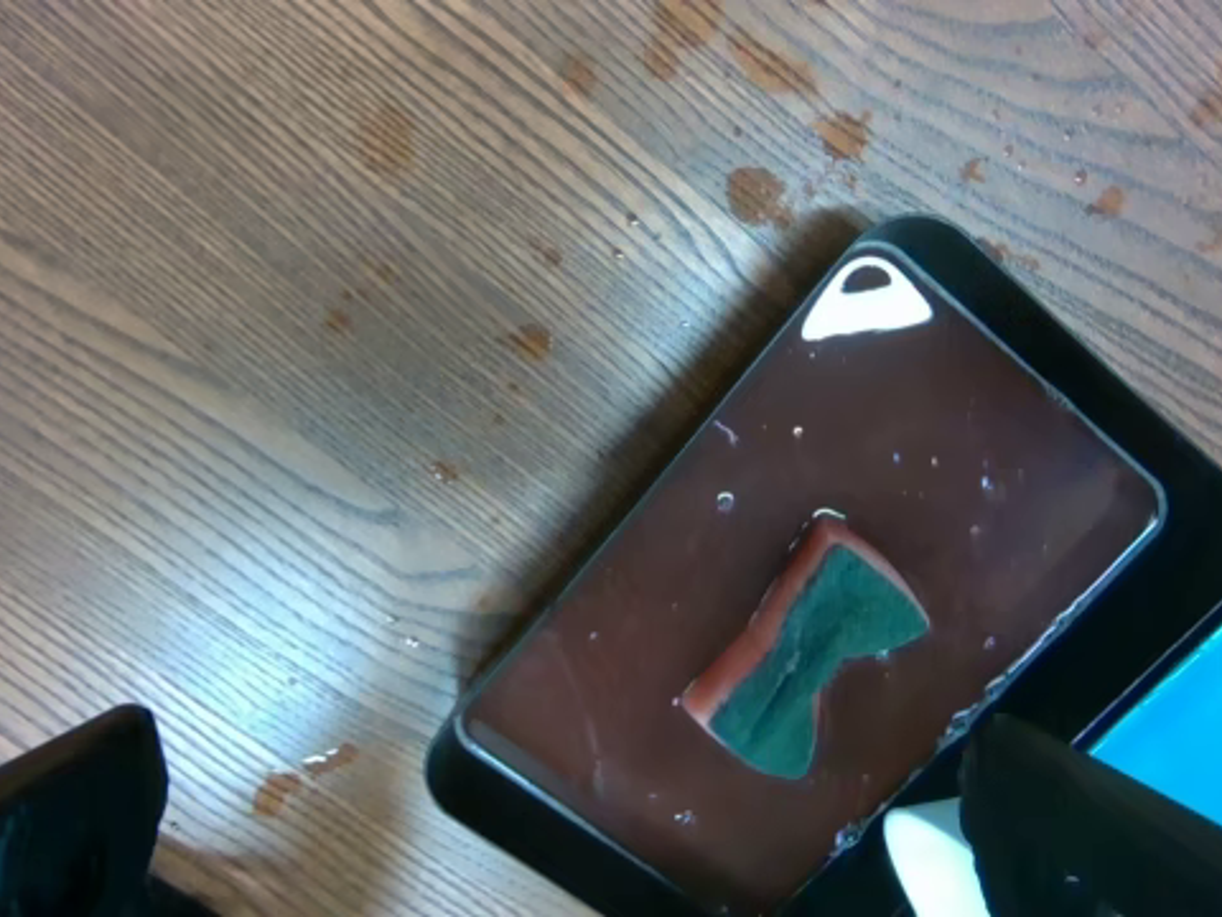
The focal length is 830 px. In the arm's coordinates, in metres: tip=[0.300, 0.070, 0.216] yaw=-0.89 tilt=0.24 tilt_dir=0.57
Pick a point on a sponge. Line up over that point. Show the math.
Sponge: pixel (836, 612)
Where the gripper would land: (548, 420)
Error right in the image: about 0.107 m
Error up in the image: about -0.067 m
Image right, in the arm's axes = (cos(yaw), sin(yaw)) = (cos(-0.89), sin(-0.89)) = (0.629, -0.777)
Image up, in the arm's axes = (-sin(yaw), cos(yaw)) = (0.777, 0.629)
Move = error right * image right + error up * image up = 0.107 * (0.629, -0.777) + (-0.067) * (0.777, 0.629) = (0.015, -0.125) m
Goal = tip + move = (0.300, 0.070) + (0.015, -0.125) = (0.315, -0.055) m
Distance to move = sqrt(0.015^2 + (-0.125)^2) = 0.126 m
Lined up before moving (within 0.02 m)? 0.126 >= 0.02, so no
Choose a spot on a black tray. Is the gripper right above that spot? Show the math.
Black tray: pixel (1085, 678)
Where the gripper would land: (548, 420)
Error right in the image: about 0.206 m
Error up in the image: about -0.095 m
Image right, in the arm's axes = (cos(yaw), sin(yaw)) = (cos(-0.89), sin(-0.89)) = (0.629, -0.777)
Image up, in the arm's axes = (-sin(yaw), cos(yaw)) = (0.777, 0.629)
Move = error right * image right + error up * image up = 0.206 * (0.629, -0.777) + (-0.095) * (0.777, 0.629) = (0.056, -0.220) m
Goal = tip + move = (0.300, 0.070) + (0.056, -0.220) = (0.356, -0.150) m
Distance to move = sqrt(0.056^2 + (-0.220)^2) = 0.227 m
Lined up (within 0.02 m)? 0.227 >= 0.02, so no
